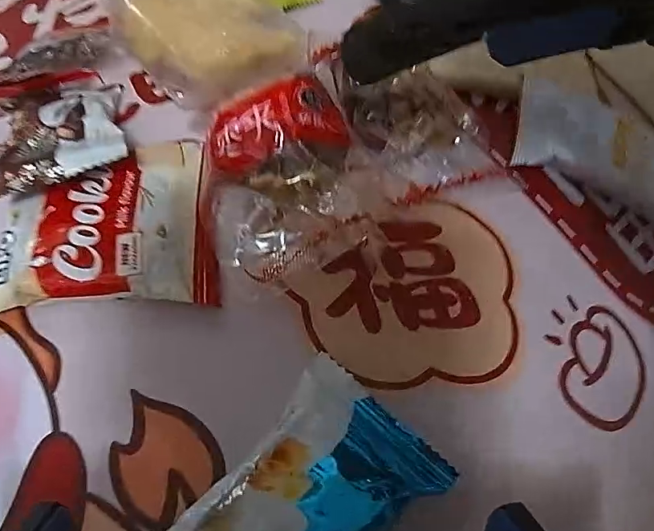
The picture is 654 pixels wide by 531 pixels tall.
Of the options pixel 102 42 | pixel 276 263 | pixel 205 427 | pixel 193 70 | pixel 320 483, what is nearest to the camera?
pixel 320 483

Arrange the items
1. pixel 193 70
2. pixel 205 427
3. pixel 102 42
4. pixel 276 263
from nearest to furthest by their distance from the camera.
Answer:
pixel 205 427 → pixel 276 263 → pixel 193 70 → pixel 102 42

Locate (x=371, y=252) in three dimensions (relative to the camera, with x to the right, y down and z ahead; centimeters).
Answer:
(1.5, -0.5, 16.5)

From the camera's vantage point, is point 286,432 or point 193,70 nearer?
point 286,432

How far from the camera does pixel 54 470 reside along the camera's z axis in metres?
0.119

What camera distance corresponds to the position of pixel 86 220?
14.5cm

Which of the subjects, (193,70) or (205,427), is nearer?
(205,427)

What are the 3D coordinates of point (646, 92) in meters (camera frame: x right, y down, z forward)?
(0.177, -0.105, 0.221)

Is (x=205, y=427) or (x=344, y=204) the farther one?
(x=344, y=204)

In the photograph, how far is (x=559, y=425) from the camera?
0.140 metres

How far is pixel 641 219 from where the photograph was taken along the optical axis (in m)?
0.190

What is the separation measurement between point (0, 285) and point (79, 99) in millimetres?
80

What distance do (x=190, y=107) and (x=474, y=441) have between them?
0.543ft

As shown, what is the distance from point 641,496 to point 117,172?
0.209 meters

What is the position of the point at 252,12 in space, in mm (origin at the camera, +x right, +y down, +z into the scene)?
(-29, -114, 197)

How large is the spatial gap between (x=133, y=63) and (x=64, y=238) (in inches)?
4.58

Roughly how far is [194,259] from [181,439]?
5.5 cm

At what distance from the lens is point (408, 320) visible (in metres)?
0.153

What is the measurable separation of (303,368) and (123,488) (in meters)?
0.063

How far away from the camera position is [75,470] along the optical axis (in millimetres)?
120

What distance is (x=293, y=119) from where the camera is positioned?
15.1 cm

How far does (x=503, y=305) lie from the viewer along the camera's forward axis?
160 mm

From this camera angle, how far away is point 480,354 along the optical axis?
0.150 m
